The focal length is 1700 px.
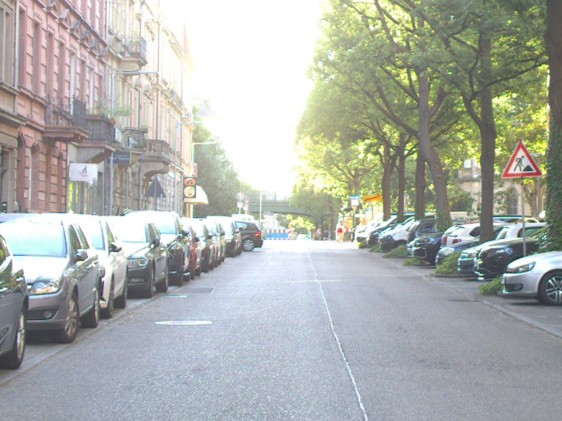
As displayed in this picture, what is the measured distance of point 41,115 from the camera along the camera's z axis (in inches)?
1940

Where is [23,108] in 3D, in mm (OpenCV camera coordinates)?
(-6940, -2733, 45938)

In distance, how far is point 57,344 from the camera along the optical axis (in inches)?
753

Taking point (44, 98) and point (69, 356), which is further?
point (44, 98)

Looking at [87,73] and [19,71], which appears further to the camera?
[87,73]

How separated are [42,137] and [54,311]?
31347mm

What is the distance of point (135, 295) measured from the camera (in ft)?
87.8

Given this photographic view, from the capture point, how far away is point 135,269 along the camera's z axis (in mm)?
25679

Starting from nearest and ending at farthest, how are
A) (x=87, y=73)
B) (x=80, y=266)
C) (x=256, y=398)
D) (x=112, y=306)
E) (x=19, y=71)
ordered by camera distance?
(x=256, y=398)
(x=80, y=266)
(x=112, y=306)
(x=19, y=71)
(x=87, y=73)

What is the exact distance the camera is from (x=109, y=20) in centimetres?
6609

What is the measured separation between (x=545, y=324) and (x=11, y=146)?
74.0 ft

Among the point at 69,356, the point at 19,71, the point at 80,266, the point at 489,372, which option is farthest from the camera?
the point at 19,71

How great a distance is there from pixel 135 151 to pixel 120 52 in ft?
13.9

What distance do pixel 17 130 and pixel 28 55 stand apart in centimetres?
327

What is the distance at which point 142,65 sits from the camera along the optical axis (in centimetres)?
7418

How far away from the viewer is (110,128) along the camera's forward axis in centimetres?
6134

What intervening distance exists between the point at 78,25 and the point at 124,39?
1318 cm

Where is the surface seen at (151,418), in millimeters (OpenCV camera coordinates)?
(-957, 1522, 12531)

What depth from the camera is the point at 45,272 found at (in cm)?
1934

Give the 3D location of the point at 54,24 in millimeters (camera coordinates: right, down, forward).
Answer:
(-6954, -5699, 52485)

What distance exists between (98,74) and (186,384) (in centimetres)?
4909

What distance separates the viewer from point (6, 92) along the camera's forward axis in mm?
44192

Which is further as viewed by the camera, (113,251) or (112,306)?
(113,251)
